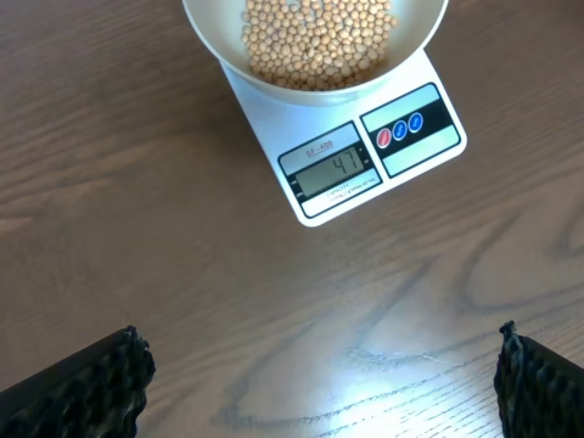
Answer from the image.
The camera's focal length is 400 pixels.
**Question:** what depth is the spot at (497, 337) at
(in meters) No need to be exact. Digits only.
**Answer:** 0.30

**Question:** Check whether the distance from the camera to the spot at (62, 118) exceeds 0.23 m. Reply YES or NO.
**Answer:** YES

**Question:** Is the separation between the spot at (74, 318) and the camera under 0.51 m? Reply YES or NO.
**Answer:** YES

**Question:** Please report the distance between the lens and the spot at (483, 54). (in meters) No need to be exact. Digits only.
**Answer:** 0.33

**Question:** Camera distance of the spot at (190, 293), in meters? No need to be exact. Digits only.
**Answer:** 0.33

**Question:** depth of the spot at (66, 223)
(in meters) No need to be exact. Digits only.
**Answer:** 0.34

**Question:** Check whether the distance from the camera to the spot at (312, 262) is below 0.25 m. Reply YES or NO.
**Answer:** NO

